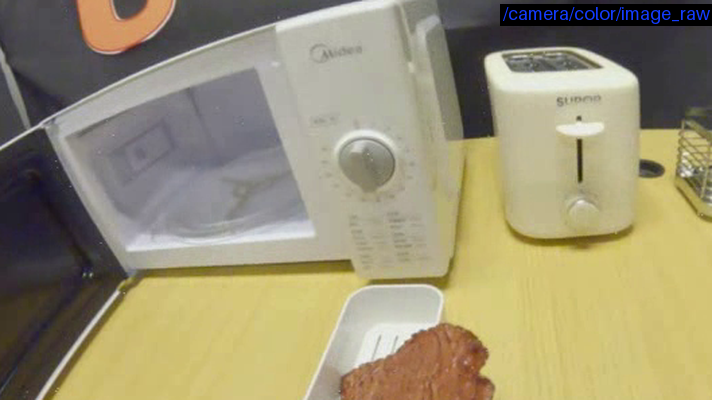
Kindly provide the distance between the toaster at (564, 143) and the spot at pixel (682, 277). 17.0 cm
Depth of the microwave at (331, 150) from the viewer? 31.5 cm
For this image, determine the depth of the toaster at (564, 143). 33.0 cm
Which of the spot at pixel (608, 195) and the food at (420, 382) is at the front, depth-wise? The food at (420, 382)
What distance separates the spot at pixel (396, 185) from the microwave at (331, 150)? 5.6 cm
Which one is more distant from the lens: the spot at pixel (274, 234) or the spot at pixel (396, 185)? The spot at pixel (274, 234)
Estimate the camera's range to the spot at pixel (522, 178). 36.6 cm
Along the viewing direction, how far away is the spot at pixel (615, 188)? 33.5 cm
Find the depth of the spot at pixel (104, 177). 45.1 cm
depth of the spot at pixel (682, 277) 28.9 cm
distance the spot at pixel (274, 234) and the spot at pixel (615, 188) 33.0 cm
